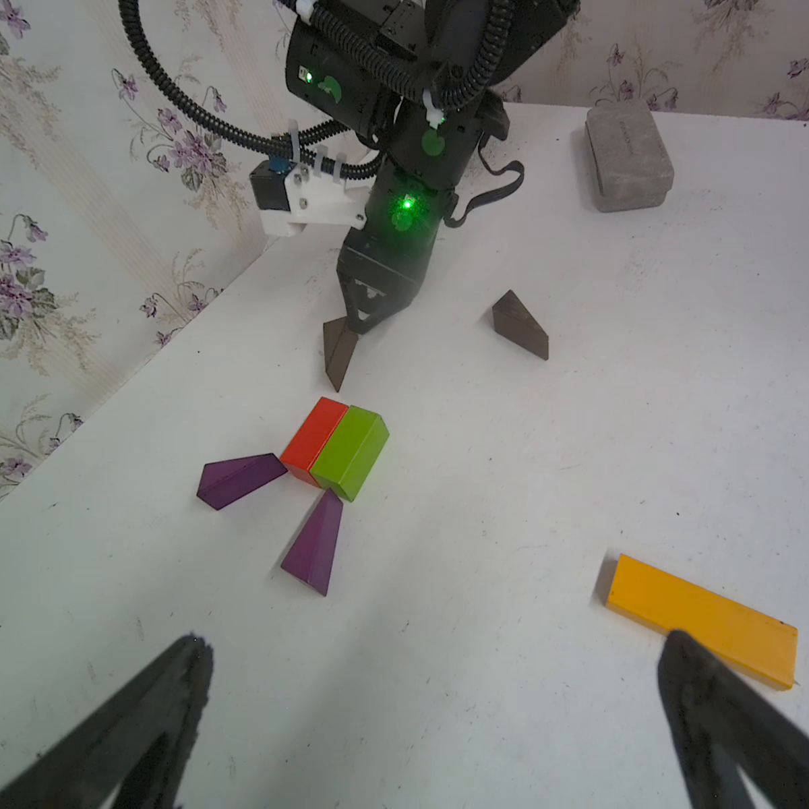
Current distance from fingertips to the orange bar at pixel (698,616) (mm)? Answer in a sentence.
I estimate 222 mm.
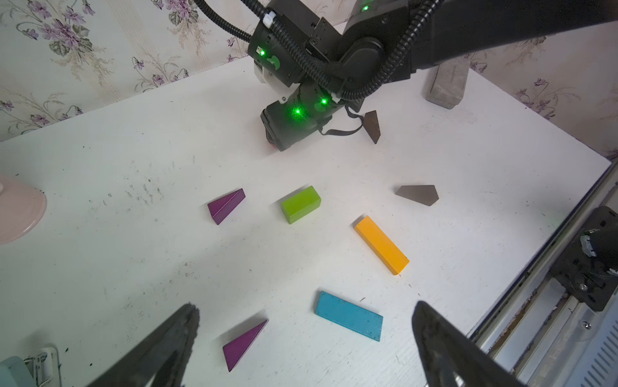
Current distance from fingertips to the purple wedge at pixel (243,342) (mm)? Answer in a sentence.
I estimate 224 mm.
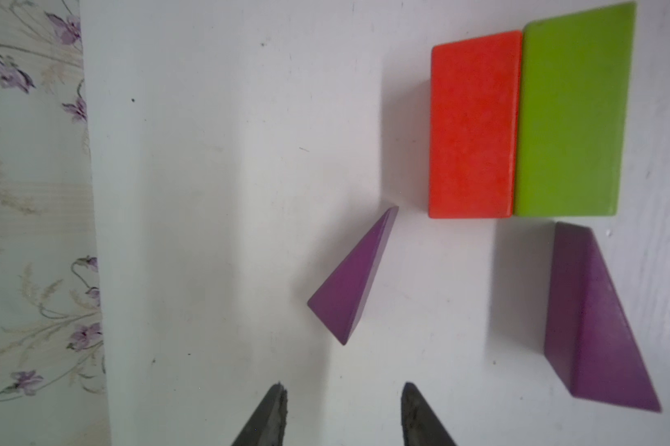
Current distance from fingertips to the red block at pixel (472,122) (mm)? Answer in a sentence.
I estimate 101 mm.
